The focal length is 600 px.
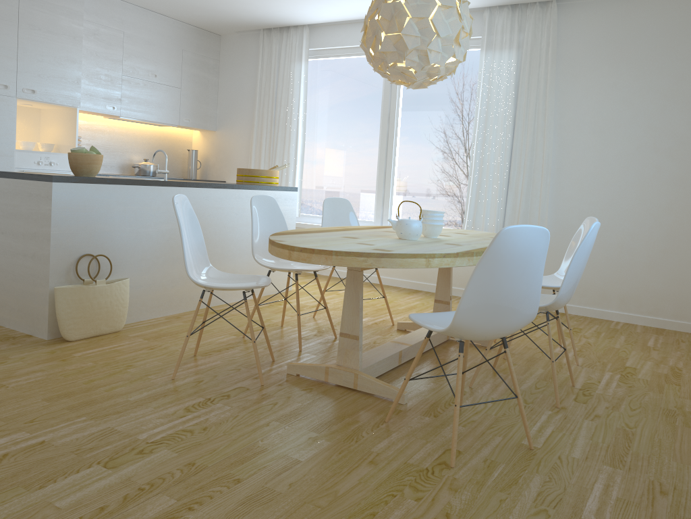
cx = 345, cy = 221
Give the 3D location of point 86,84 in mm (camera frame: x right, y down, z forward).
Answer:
(-2489, -1315, 5745)

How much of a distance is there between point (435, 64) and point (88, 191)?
2175 mm

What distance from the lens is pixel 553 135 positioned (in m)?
5.22

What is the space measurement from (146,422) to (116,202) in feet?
5.81

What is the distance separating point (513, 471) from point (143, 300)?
2.73 metres

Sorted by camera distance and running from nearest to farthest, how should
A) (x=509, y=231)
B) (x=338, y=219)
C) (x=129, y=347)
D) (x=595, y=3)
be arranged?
(x=509, y=231), (x=129, y=347), (x=338, y=219), (x=595, y=3)

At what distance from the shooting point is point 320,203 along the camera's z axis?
6663 millimetres

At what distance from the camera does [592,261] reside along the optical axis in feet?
16.9

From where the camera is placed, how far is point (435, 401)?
285 cm

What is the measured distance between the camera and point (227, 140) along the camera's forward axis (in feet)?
23.7

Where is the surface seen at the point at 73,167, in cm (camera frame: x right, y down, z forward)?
(-167, -33, 367)

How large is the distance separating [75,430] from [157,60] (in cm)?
497

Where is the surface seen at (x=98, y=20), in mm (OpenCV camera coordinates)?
(-2395, -1950, 5799)

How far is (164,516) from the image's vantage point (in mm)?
1754

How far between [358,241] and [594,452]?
4.48ft

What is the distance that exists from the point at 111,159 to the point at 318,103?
2342 mm

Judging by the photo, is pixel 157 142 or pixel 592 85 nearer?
pixel 592 85

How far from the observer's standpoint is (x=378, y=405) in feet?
9.05

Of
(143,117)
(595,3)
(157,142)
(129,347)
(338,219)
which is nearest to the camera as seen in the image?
(129,347)

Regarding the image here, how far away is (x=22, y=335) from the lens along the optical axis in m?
3.51

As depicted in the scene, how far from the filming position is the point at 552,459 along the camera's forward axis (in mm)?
2300

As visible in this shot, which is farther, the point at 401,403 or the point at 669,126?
the point at 669,126

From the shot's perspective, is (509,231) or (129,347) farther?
(129,347)
